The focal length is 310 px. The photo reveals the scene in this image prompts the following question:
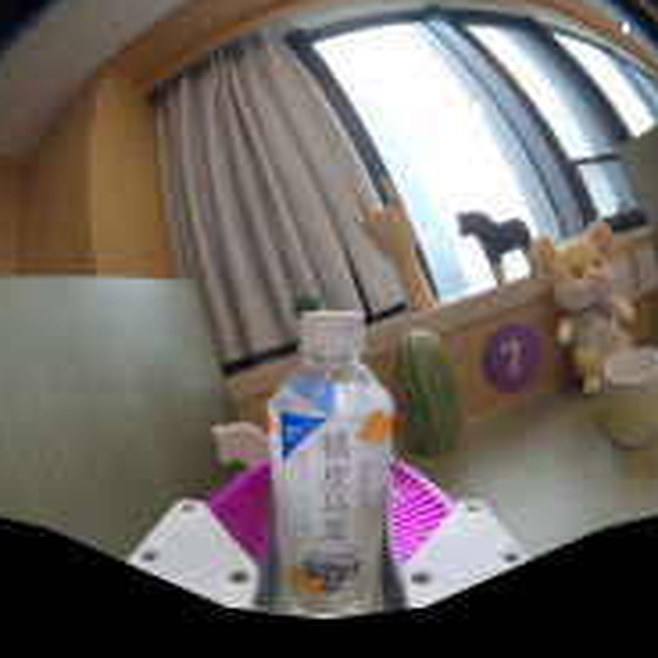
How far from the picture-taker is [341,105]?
0.951 m

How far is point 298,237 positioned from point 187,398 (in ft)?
1.671

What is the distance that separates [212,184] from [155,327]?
0.577 m

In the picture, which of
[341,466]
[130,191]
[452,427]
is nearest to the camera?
[341,466]

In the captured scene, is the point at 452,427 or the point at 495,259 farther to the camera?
the point at 495,259

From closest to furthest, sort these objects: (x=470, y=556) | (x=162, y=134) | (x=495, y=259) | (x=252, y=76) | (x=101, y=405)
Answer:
(x=470, y=556)
(x=101, y=405)
(x=495, y=259)
(x=252, y=76)
(x=162, y=134)

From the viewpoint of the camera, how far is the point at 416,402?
411 mm

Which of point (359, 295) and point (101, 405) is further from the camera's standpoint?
point (359, 295)

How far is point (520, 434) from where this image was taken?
36.5 centimetres

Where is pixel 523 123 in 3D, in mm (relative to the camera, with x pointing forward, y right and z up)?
(871, 806, 855)

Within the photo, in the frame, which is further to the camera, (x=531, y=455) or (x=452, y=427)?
(x=452, y=427)

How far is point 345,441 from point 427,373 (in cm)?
32.6

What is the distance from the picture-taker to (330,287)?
784 millimetres

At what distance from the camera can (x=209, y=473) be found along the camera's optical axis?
41.7cm

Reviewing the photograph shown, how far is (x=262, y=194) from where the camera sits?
2.680ft

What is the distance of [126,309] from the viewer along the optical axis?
0.368 m

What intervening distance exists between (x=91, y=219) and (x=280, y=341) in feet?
2.069

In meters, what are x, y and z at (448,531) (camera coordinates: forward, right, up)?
(0.079, 0.039, -0.065)

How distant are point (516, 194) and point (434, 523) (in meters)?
1.308

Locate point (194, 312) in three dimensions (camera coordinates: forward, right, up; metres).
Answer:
(0.533, -0.243, 0.030)

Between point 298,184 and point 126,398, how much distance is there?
27.56 inches

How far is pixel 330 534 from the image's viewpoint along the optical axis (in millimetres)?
104

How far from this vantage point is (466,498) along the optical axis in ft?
0.958
